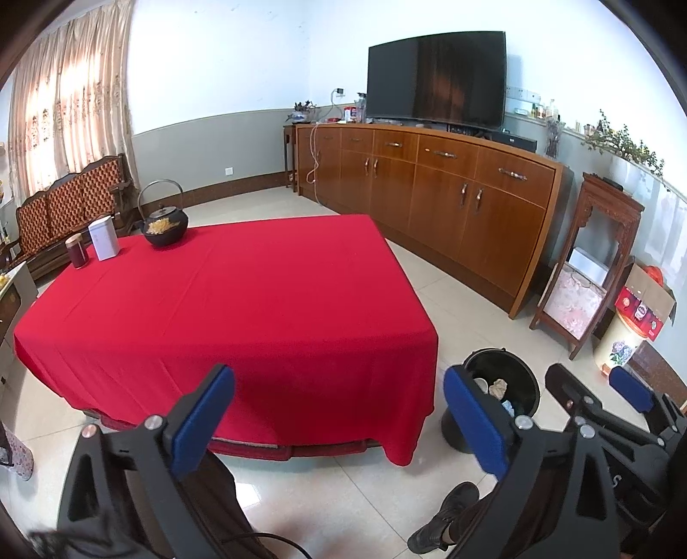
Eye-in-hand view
Which is the more distant of the red tablecloth at (241, 301) and the black bin at (510, 387)? -> black bin
I'd like the distance from the camera to the kettle at (164, 227). In meters, please. A rough figure will do. Just the number. -> 0.6
Could you check if pixel (381, 443) is closer to the camera than 0.3 meters? Answer yes or no. -> No
Tell me how far into the scene pixel (345, 109) sits, measured from the camera. In meters, please. A rough figure will do. Just the number. -> 1.9
Range to pixel (253, 105) (meters)? A rough figure will do. Just the number. -> 2.3
How far does pixel (341, 212) lie from the point of view of this shot (meters)? A rough figure will do. Just the number. -> 2.1
Next, the distance between the red tablecloth at (241, 301) and the black bin at (510, 387). In meters, please. A rough figure will do. Just the number. -> 0.7
Quick one: pixel (348, 130) or pixel (278, 102), which is farther out from the camera? -> pixel (278, 102)
